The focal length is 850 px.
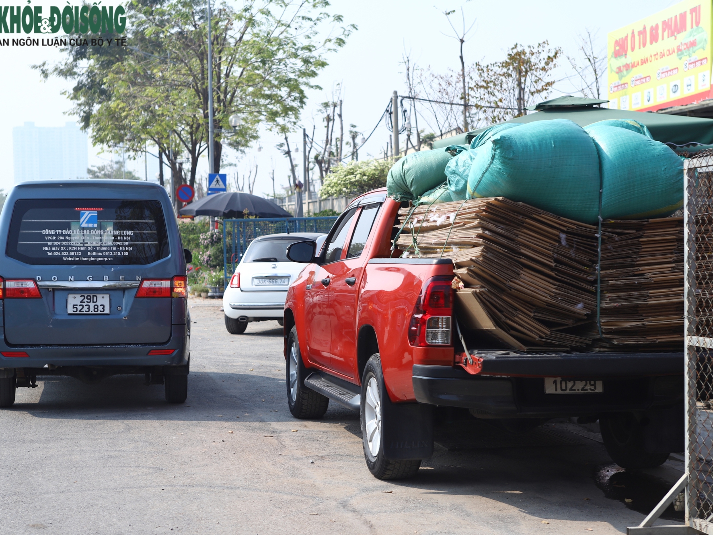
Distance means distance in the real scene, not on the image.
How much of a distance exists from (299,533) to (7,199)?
4542mm

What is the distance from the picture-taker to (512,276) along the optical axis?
4.58 metres

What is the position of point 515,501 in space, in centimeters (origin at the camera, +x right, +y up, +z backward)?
(92, -135, -488)

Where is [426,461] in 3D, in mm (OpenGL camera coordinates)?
(484, -1352, -5873)

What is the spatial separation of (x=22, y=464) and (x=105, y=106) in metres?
35.6

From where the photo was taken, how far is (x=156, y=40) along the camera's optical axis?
41392mm

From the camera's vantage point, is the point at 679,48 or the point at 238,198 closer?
the point at 679,48

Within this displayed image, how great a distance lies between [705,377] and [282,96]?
29537mm

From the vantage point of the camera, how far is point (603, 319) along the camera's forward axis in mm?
4622

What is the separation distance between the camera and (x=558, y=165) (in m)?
4.61

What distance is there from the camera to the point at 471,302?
449 centimetres

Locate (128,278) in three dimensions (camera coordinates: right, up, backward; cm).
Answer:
(-200, -10, -743)

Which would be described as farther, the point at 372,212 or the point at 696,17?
the point at 696,17

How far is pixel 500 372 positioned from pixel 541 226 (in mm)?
854

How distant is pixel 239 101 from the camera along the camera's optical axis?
33.1 metres

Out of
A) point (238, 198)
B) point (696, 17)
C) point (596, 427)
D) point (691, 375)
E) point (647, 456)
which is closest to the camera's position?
point (691, 375)

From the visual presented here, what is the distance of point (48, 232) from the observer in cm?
744

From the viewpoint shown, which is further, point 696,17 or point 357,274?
point 696,17

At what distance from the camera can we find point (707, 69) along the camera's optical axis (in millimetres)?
17089

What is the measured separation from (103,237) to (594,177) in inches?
180

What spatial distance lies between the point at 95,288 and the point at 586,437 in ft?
14.2

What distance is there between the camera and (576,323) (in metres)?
4.66

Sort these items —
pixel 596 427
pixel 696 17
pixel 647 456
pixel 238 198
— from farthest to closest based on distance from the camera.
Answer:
pixel 238 198 → pixel 696 17 → pixel 596 427 → pixel 647 456
